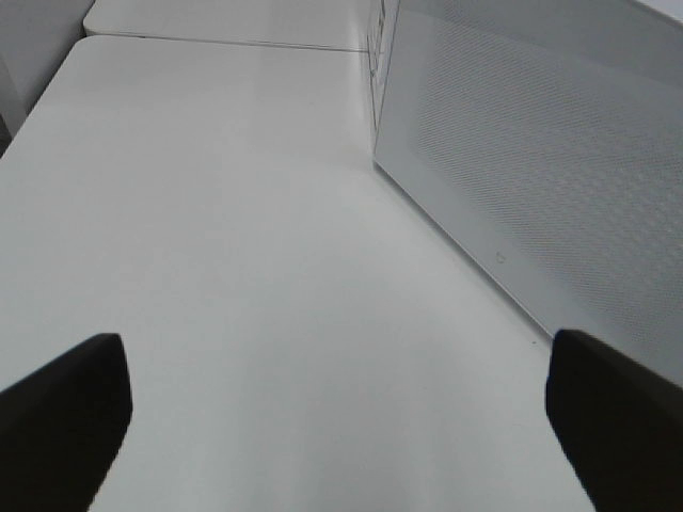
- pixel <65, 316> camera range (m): 0.402
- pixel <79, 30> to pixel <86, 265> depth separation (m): 0.253
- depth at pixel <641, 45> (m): 0.272
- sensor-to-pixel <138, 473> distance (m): 0.330
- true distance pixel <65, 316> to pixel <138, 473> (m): 0.139
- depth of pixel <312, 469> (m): 0.338
